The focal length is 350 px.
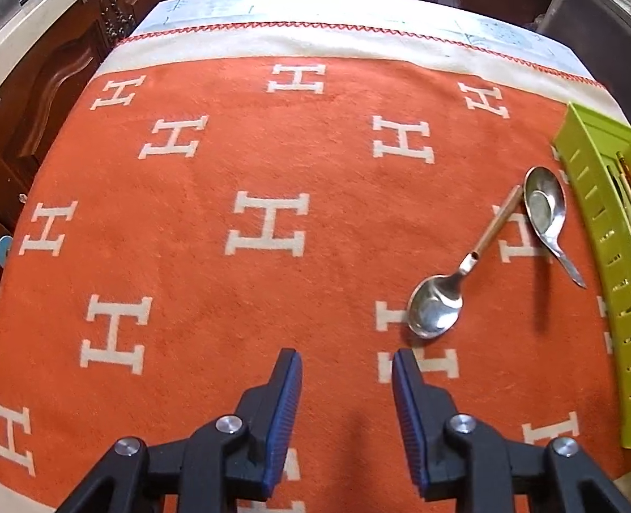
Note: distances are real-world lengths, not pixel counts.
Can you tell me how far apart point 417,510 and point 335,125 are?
0.847ft

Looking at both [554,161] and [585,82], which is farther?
[585,82]

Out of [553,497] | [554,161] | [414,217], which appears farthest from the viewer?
[554,161]

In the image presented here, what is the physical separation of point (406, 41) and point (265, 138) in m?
0.211

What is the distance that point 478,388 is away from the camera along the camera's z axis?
0.170m

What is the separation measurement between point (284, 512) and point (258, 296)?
118mm

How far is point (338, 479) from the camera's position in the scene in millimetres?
149

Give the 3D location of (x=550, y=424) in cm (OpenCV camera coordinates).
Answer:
(14.0, 10.3, 15.8)

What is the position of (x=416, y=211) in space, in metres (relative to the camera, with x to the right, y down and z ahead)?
(0.065, -0.030, 0.219)

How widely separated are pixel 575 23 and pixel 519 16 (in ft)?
0.707

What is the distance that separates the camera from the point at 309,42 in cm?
30.2

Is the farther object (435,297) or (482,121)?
(482,121)

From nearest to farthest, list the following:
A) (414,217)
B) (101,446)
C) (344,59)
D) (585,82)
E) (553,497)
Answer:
(553,497) < (101,446) < (414,217) < (344,59) < (585,82)

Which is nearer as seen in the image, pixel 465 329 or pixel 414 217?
pixel 465 329

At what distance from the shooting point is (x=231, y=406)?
16.4 cm

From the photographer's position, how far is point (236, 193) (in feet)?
0.720

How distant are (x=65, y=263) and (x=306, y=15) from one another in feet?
1.179

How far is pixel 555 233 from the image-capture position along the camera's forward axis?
209 millimetres

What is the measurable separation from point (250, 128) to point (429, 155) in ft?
0.443

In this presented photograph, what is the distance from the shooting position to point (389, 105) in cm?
26.4

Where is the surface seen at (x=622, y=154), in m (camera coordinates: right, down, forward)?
(0.329, -0.115, 0.255)

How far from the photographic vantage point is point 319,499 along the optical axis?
144 mm

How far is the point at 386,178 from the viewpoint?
22.9 cm
